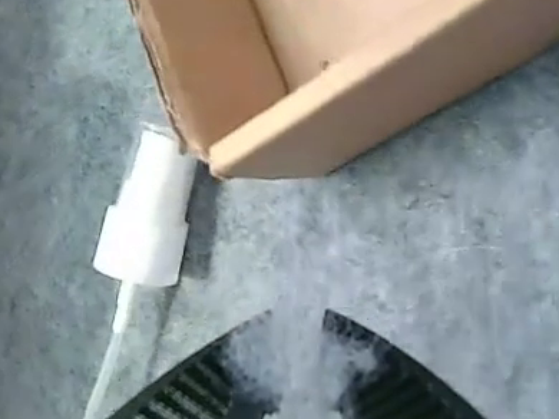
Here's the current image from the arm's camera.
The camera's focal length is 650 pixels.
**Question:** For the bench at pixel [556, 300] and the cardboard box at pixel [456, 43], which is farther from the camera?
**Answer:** The bench.

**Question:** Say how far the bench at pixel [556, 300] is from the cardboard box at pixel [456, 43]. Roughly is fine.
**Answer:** 6 cm.

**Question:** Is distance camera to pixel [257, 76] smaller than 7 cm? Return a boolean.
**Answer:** False

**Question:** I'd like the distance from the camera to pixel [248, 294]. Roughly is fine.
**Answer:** 17 cm.

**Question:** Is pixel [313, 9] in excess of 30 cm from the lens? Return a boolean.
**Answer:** False

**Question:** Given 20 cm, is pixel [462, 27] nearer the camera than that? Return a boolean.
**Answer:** True

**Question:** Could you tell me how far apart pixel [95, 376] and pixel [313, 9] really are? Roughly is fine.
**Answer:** 13 cm.

